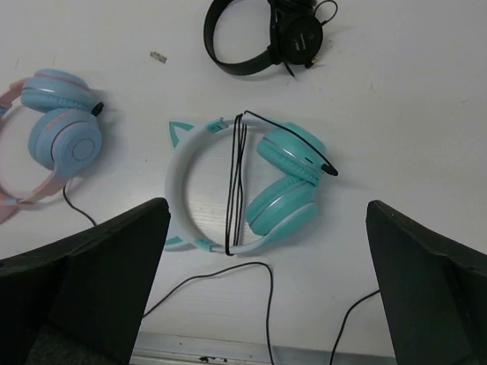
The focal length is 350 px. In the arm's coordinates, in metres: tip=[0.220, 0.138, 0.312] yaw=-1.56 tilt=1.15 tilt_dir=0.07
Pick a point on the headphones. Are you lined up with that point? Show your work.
Headphones: pixel (295, 27)
Going straight down, the gripper lands at: (310, 242)
Offset right in the image ≈ -0.008 m
Offset up in the image ≈ 0.271 m
Image right, in the arm's axes = (cos(yaw), sin(yaw)) = (cos(-1.56), sin(-1.56)) = (0.011, -1.000)
Image up, in the arm's axes = (-sin(yaw), cos(yaw)) = (1.000, 0.011)
Move = offset right × image right + offset up × image up = -0.008 × (0.011, -1.000) + 0.271 × (1.000, 0.011) = (0.271, 0.011) m
Goal = tip + move = (0.220, 0.138) + (0.271, 0.011) = (0.491, 0.149) m
Length of the move = √(0.271² + 0.011²) = 0.271 m
Lined up (within 0.02 m)? 0.271 ≥ 0.02, so no
